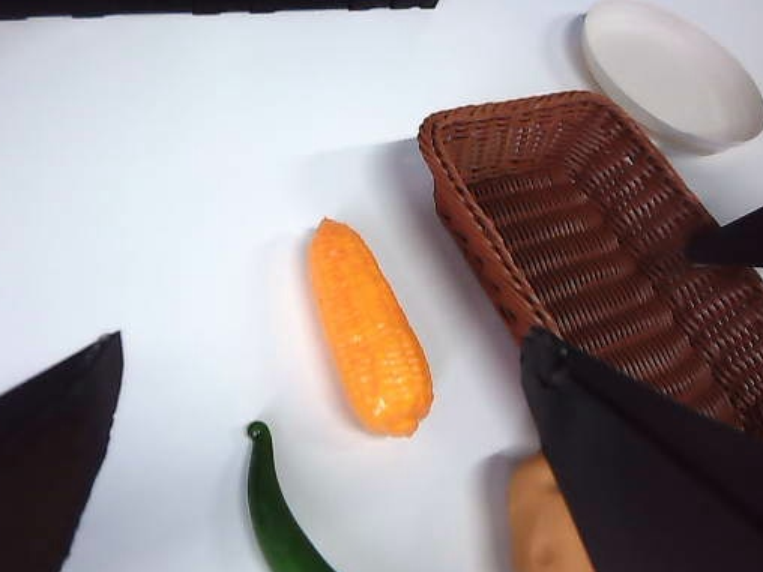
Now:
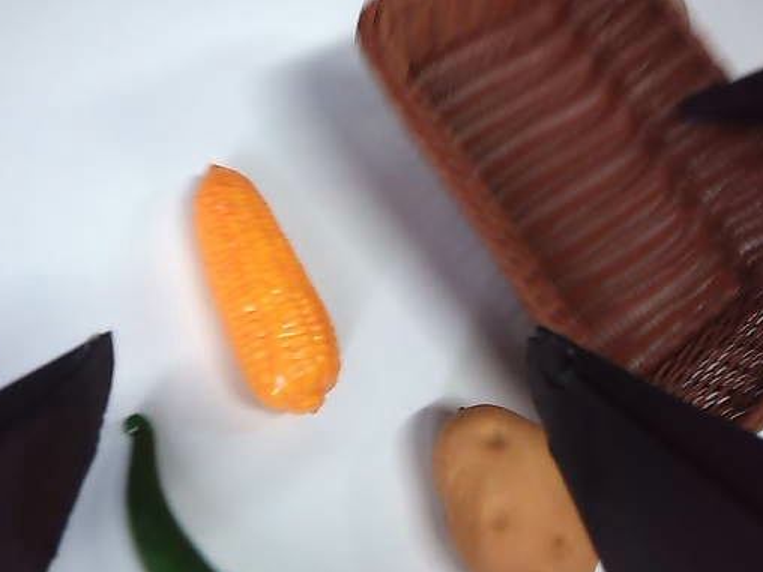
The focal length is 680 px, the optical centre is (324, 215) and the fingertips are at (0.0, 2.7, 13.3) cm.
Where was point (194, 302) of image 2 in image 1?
[306, 334]
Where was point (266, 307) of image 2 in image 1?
[371, 339]
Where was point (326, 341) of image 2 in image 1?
[422, 373]
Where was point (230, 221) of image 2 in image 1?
[341, 265]
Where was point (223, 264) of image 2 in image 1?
[334, 301]
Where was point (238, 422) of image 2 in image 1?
[344, 439]
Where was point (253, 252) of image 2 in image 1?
[360, 292]
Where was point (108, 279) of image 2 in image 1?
[236, 308]
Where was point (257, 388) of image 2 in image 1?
[362, 409]
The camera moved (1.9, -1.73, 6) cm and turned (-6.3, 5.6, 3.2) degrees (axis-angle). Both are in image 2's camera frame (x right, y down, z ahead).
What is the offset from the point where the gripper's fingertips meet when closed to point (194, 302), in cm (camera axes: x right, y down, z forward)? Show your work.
Match in image 1: (306, 334)
Lens distortion: small
Without the rotation = (306, 334) rotated by (6.3, -5.6, -3.2) degrees = (244, 261)
Disparity in x = 244 − 194 = 50 px
Pixels from centre = 244 − 324 = -80 px
Depth = (focal length × move right − pixels from centre × move ahead) ÷ disparity = (680 × 1.9 − (-80) × 6) ÷ 50 = (1292 − (-480)) ÷ 50 = 1772 ÷ 50 = 35.4 cm
Right of the camera = (x − centre x) × depth ÷ focal length = (194 − 324) × 35.4 ÷ 680 = -6.8 cm
Down from the camera = (y − centre y) × depth ÷ focal length = (302 − 215) × 35.4 ÷ 680 = 4.5 cm
From the fingertips = (right, down, depth) − fingertips = (-6.8, 4.5, 35.4) − (0.0, 2.7, 13.3) = (-6.8, 1.8, 22.1) cm
Would closing now pinch that exact spot? no
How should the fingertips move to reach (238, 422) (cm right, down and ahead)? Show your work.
Match in image 1: (344, 439)
Lens distortion: small
Without the rotation = (344, 439) rotated by (6.3, -5.6, -3.2) degrees = (288, 359)
Disparity in y = 359 − 422 = -63 px
Pixels from centre = 359 − 215 = 144 px
Depth = (focal length × move down − pixels from centre × move ahead) ÷ disparity = (680 × (-1.73) − 144 × 6) ÷ (-63) = (-1176.4 − 864) ÷ (-63) = -2040.4 ÷ (-63) = 32.4 cm
Right of the camera = (x − centre x) × depth ÷ focal length = (238 − 324) × 32.4 ÷ 680 = -4.1 cm
Down from the camera = (y − centre y) × depth ÷ focal length = (422 − 215) × 32.4 ÷ 680 = 9.9 cm
From the fingertips = (right, down, depth) − fingertips = (-4.1, 9.9, 32.4) − (0.0, 2.7, 13.3) = (-4.1, 7.2, 19.1) cm
Would closing now pinch that exact spot? no
